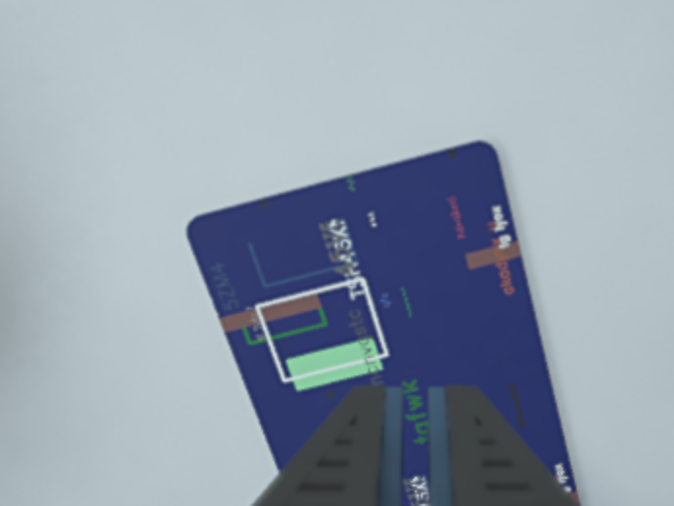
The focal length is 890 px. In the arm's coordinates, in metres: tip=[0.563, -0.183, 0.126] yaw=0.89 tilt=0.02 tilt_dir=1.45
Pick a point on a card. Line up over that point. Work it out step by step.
Card: pixel (384, 312)
Going straight down, the gripper lands at: (412, 300)
Gap right in the picture ≈ -0.005 m
Gap up in the picture ≈ -0.002 m
Picture right, in the arm's axes = (cos(yaw), sin(yaw)) = (cos(0.89), sin(0.89)) = (0.629, 0.777)
Picture up, in the arm's axes = (-sin(yaw), cos(yaw)) = (-0.777, 0.629)
Move = gap right × picture right + gap up × picture up = -0.005 × (0.629, 0.777) + (-0.002) × (-0.777, 0.629) = (-0.002, -0.005) m
Target = tip + move = (0.563, -0.183) + (-0.002, -0.005) = (0.561, -0.188) m
Length of the move = √((-0.002)² + (-0.005)²) = 0.005 m
Already lined up (within 0.02 m)? 0.005 < 0.02, so yes
